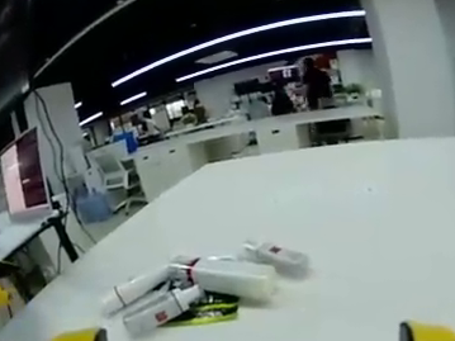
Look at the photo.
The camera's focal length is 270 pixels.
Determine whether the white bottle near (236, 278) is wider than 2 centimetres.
yep
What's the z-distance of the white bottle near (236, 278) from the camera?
34.0 centimetres
